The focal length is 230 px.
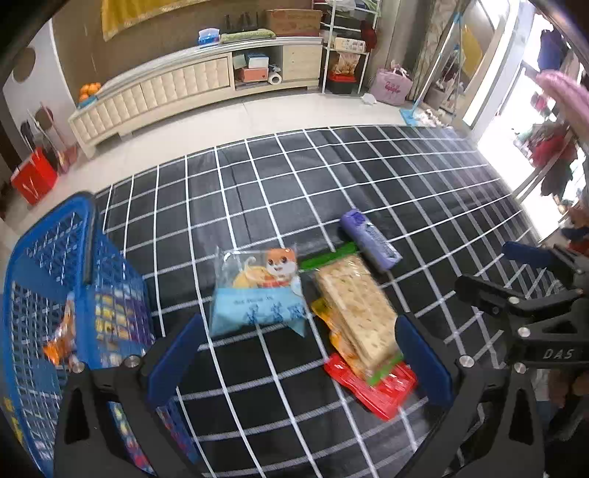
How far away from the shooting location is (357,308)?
7.84 inches

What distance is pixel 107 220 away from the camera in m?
0.252

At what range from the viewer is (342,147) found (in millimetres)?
338

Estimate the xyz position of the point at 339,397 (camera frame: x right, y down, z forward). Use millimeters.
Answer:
(39, 141, 175)

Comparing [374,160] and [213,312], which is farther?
[374,160]

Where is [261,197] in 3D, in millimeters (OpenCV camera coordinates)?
(-47, -62, 279)

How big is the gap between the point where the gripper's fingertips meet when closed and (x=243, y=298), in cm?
7.0

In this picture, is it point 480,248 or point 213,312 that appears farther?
point 480,248

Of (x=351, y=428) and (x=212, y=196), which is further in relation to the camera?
(x=212, y=196)

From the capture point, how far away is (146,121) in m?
1.026

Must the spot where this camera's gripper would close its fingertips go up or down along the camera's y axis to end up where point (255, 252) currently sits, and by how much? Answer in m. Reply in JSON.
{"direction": "up", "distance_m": 0.030}

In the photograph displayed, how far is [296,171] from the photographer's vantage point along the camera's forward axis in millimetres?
304

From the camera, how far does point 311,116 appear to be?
1144 millimetres

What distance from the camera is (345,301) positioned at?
0.201 m

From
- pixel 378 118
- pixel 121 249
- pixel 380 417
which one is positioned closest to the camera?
pixel 380 417

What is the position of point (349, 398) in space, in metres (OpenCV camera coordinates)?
(0.048, 0.143, 0.174)

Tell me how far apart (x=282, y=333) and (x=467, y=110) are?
192.7cm

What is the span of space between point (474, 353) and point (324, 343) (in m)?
0.195

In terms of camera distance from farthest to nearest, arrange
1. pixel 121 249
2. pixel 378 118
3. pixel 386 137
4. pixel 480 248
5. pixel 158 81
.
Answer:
pixel 378 118 > pixel 158 81 > pixel 386 137 > pixel 480 248 > pixel 121 249

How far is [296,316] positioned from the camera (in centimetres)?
17.9

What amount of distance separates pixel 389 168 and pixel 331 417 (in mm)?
342

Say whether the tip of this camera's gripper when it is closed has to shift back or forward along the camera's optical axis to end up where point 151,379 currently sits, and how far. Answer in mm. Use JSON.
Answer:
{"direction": "back", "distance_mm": 74}

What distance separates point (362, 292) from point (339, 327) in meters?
0.041

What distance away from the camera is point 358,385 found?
171mm

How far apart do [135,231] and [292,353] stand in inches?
9.80

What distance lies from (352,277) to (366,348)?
71 millimetres

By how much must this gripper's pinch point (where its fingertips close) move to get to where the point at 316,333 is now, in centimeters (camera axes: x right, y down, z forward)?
(1.7, 4.8, 7.4)
